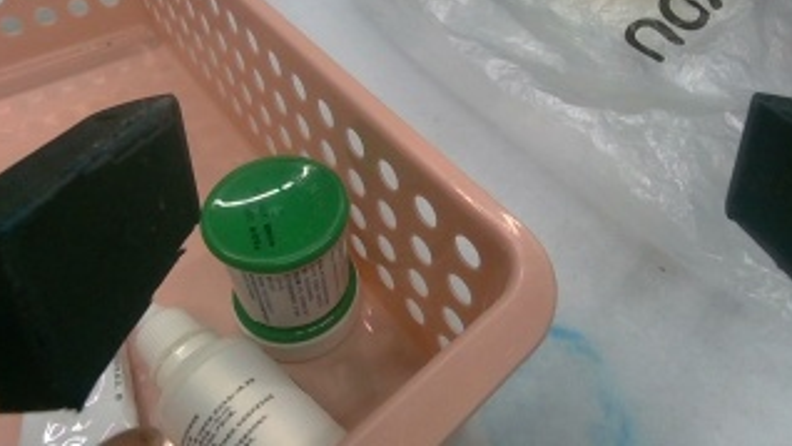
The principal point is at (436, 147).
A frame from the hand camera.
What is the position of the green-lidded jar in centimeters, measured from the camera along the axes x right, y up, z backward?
[-4.4, -1.5, -14.9]

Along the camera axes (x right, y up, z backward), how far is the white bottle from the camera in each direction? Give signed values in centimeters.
[-5.1, -6.3, -13.4]

